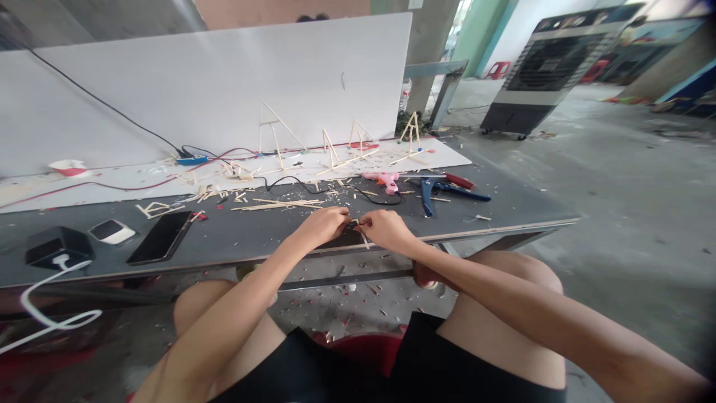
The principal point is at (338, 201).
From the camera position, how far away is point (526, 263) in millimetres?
282

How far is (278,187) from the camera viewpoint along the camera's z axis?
0.539 metres

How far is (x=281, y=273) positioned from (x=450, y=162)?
619 mm

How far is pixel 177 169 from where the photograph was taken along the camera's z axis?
687 millimetres

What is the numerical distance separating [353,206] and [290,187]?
0.698 feet

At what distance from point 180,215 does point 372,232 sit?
1.624 feet

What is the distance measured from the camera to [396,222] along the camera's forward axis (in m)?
0.303

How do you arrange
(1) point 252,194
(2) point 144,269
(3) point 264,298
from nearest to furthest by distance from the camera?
1. (3) point 264,298
2. (2) point 144,269
3. (1) point 252,194

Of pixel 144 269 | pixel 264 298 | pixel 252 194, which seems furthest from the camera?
pixel 252 194

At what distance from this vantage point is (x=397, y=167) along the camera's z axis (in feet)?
1.868

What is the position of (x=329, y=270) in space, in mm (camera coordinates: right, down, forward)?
(-52, 522, 1020)

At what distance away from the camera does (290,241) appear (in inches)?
11.95

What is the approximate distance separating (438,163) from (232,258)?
2.172ft

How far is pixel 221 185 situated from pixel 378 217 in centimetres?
51.7

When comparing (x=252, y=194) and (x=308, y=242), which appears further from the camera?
(x=252, y=194)

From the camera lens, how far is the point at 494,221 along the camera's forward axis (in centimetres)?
37.7

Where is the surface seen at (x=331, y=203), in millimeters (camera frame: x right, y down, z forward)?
(-16, 6, 462)

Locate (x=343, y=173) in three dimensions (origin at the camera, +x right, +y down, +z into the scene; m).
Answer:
(0.016, -0.119, 0.559)

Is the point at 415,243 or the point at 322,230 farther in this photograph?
the point at 322,230

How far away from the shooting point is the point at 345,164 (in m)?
0.602

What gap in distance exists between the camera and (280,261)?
0.282 m

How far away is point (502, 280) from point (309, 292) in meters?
0.932

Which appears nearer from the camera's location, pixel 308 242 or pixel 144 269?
pixel 308 242
